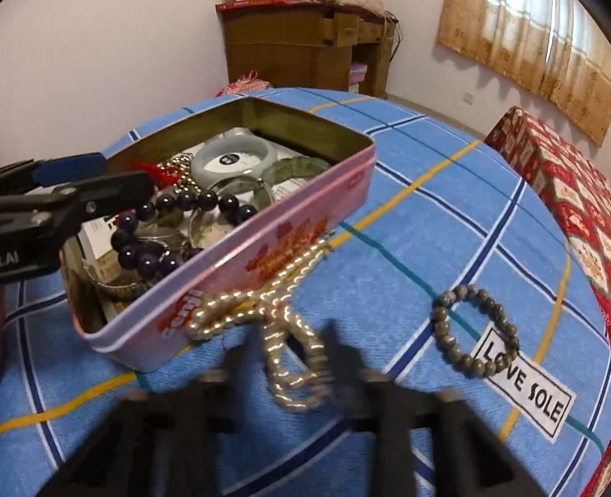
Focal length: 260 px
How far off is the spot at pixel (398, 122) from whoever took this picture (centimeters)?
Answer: 27.4 cm
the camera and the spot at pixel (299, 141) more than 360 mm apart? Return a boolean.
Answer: false
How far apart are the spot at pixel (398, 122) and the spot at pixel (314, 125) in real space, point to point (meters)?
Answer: 0.147 m
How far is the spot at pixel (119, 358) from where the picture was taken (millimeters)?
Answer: 83 mm
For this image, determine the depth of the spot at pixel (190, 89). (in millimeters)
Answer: 1024 mm
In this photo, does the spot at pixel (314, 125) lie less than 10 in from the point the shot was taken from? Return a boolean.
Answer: true
